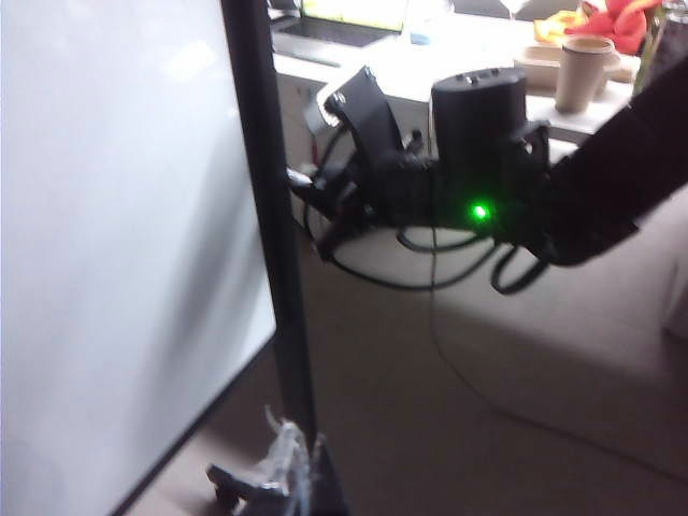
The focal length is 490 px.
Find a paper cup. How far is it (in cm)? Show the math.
Location: (586, 71)
Edges: (581, 111), (592, 36)
Apparent span = √((592 − 581)² + (111 − 36)²) = 76 px
Physical span ≈ 11.4 cm
Distance = focal length × physical span ÷ apparent span = 490 × 11.4 ÷ 76 = 73.5 cm
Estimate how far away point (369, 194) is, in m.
0.389
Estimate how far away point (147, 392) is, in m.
0.383
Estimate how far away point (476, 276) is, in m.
1.601
